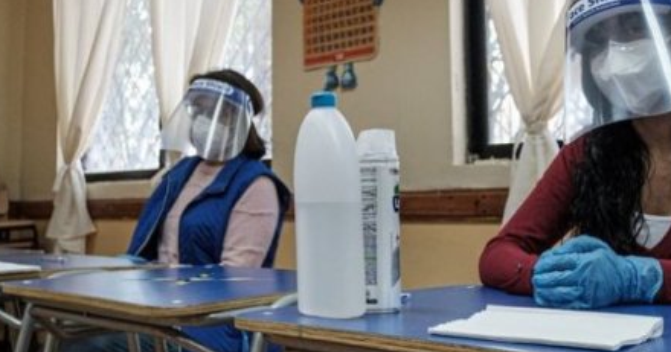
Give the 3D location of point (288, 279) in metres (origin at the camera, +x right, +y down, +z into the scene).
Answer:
(-0.08, 0.19, 1.34)

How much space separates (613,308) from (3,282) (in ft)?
4.09

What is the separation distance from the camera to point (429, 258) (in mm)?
2409

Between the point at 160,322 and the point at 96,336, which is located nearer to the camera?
the point at 160,322

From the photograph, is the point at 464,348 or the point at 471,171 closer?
the point at 464,348

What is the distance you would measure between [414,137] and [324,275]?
5.62 ft

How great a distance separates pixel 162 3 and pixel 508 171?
6.65 ft

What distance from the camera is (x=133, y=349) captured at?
1573 millimetres

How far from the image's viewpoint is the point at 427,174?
2.45 metres

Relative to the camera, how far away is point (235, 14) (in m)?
3.32

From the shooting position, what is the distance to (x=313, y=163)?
2.83 ft

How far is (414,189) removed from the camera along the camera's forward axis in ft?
8.08

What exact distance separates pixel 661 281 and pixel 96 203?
138 inches

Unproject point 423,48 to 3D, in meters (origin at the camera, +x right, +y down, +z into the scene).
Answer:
(0.30, -0.42, 2.50)

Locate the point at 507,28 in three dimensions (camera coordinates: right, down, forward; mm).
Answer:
(515, -436, 2195)

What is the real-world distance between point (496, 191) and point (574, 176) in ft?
3.33

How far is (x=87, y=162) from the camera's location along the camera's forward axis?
13.9 ft

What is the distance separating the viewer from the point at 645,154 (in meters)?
1.17

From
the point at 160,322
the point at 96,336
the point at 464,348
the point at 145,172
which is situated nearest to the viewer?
the point at 464,348

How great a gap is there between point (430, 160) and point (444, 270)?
370mm

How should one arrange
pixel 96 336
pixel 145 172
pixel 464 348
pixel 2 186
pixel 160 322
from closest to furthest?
pixel 464 348 < pixel 160 322 < pixel 96 336 < pixel 145 172 < pixel 2 186

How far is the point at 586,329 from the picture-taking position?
644 millimetres

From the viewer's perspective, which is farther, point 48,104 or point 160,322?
point 48,104
